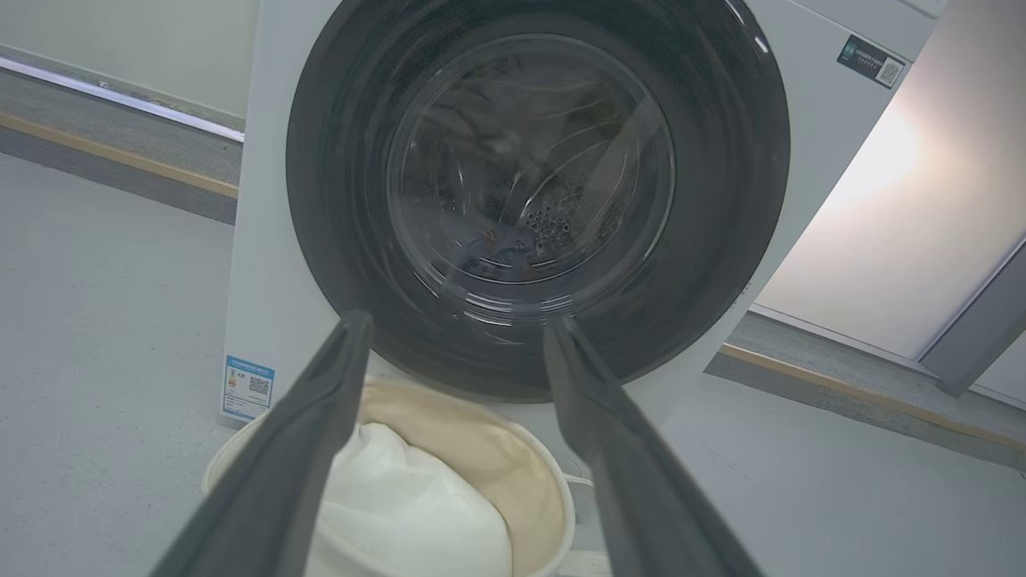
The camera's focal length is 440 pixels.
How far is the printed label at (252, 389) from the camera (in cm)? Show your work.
Physical size ≈ 7.1 cm
Edges: (224, 386), (272, 391)
Size in the image = sqrt((272 - 224)^2 + (391 - 386)^2) = 48 px
Depth = focal length * physical size / size in the image = 440 * 7.1 / 48 = 65.1 cm
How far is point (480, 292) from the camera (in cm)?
55.0
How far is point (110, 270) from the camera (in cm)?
93.1
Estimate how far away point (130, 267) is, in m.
0.961
